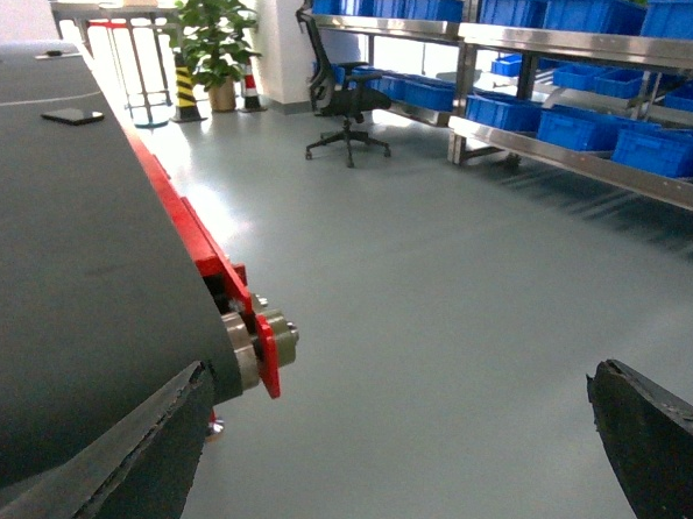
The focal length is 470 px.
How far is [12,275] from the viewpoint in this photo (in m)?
0.556

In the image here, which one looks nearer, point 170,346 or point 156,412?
point 156,412

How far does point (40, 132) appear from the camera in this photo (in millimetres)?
1105

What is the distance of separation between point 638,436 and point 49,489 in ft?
0.314

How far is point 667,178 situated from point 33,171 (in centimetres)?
233.9

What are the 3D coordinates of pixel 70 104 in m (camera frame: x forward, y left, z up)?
(1.370, 0.795, 0.449)

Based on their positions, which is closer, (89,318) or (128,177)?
(89,318)

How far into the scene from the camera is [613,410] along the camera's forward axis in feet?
0.296

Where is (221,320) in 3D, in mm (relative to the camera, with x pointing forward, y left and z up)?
(484, 128, -63)

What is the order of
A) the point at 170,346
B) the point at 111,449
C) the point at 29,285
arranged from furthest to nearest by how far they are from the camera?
the point at 29,285, the point at 170,346, the point at 111,449

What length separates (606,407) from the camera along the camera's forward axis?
93 millimetres

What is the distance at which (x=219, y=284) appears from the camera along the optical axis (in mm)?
601

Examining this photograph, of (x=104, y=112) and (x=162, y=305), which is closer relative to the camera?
(x=162, y=305)

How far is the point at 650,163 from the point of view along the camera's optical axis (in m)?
2.157

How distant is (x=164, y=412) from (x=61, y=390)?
1.313ft

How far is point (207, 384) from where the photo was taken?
0.319 ft

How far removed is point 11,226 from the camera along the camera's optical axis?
67.7 centimetres

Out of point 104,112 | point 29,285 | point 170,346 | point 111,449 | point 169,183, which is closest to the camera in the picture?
point 111,449

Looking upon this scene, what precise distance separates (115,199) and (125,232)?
0.136m

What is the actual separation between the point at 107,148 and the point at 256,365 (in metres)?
0.746

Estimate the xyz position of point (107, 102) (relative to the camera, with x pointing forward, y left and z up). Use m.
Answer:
(1.383, 0.695, 0.457)

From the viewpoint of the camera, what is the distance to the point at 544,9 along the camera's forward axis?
2447 millimetres

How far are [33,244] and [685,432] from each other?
2.386 feet
